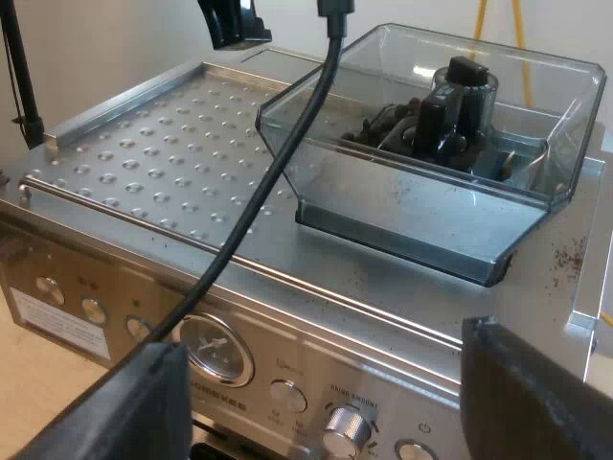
Which one is more in the foreground, the perforated steel tray located at x=153, y=145 or the round gauge located at x=215, y=349?
The round gauge is closest.
Which one is more in the foreground, the black knob located at x=458, y=92 or the spot at pixel x=535, y=98?
The black knob located at x=458, y=92 is closest.
Which one is more in the foreground, the spot at pixel x=337, y=105 or the little coffee dust located at x=567, y=254?
The little coffee dust located at x=567, y=254 is closest.
Which one is more in the foreground, the spot at pixel x=574, y=31 or the espresso machine located at x=383, y=287?
The espresso machine located at x=383, y=287 is closest.
Which one is more in the foreground, the spot at pixel x=512, y=39 or the spot at pixel x=480, y=81?
The spot at pixel x=480, y=81 is closest.
How far back from the lens is the spot at pixel x=208, y=403, in meters?
Around 0.303m.
Need depth of the spot at pixel x=184, y=148 from the camera. [meters]
About 0.345m.
Please give distance of the little coffee dust located at x=567, y=254 from the spot at pixel x=512, y=39. [meters]
0.804m
